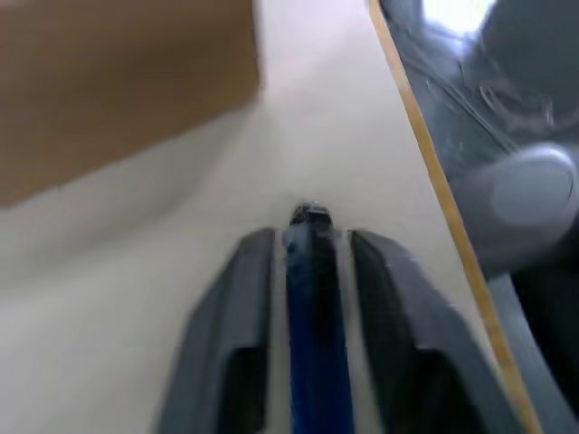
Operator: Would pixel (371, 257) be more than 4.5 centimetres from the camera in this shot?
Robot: yes
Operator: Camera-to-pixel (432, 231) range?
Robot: 12.4 centimetres
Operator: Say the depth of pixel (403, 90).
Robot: 15.6 centimetres
